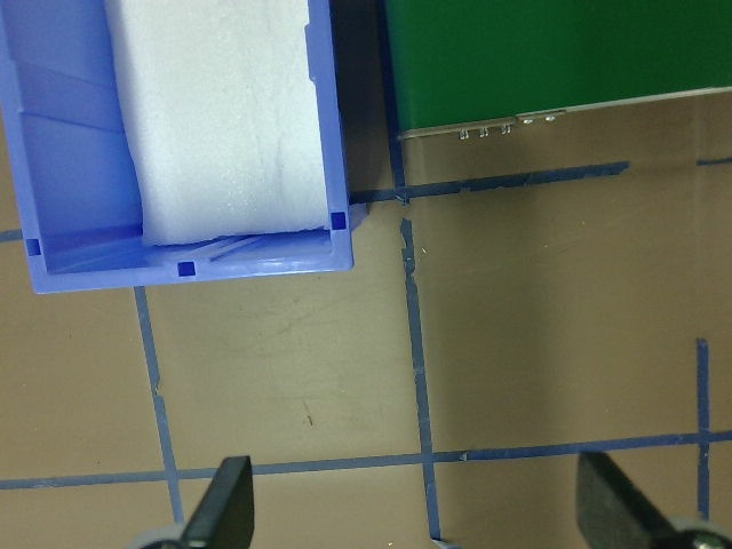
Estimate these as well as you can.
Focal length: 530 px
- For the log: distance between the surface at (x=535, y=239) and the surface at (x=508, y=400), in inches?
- 6 inches.
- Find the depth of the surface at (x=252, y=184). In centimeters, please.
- 42 centimeters.
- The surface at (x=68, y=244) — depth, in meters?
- 0.35 meters.
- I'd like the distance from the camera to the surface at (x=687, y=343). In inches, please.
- 18 inches.
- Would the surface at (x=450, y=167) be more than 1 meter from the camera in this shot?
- No.
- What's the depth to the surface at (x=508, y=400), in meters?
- 0.47 meters.
